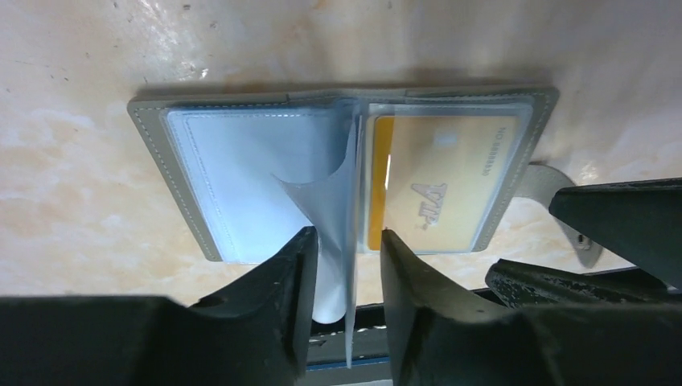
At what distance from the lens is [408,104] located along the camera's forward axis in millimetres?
129

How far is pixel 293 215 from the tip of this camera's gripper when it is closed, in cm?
3.3

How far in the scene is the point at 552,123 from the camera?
143mm

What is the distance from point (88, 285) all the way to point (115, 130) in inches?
5.52

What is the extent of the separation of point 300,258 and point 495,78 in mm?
95

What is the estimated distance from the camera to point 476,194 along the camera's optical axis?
15.9 centimetres

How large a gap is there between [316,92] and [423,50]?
0.134 ft

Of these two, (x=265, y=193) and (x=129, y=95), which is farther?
(x=265, y=193)

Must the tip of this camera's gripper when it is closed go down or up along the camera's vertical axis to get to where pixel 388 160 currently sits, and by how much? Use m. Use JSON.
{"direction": "up", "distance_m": 0.033}

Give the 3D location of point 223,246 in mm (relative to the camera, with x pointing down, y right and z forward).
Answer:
(29, -67, 188)

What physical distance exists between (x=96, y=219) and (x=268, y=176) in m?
0.098

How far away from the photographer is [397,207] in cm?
16.3

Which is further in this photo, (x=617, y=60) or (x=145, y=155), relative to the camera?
(x=145, y=155)

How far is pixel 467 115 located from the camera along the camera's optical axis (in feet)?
0.431

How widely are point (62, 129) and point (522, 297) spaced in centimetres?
17.7

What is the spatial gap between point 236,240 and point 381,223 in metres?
0.077

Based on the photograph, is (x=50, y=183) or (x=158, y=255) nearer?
(x=50, y=183)

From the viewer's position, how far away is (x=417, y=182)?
153mm

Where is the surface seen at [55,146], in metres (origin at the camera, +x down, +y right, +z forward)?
(-0.019, -0.121, 0.142)

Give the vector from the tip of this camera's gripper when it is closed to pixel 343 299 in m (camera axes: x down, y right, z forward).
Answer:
(0.032, -0.002, 0.019)

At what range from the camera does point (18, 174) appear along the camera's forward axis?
0.152 metres

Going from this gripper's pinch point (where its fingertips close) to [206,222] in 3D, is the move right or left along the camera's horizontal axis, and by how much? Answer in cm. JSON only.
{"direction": "left", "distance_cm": 7.1}

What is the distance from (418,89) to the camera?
0.426ft

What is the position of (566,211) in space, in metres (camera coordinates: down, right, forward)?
(0.007, 0.081, 0.127)

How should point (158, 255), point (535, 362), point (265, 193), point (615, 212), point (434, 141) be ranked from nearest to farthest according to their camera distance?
1. point (535, 362)
2. point (615, 212)
3. point (434, 141)
4. point (265, 193)
5. point (158, 255)

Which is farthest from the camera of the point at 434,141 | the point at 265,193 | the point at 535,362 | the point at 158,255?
the point at 158,255

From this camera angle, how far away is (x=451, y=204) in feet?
0.535
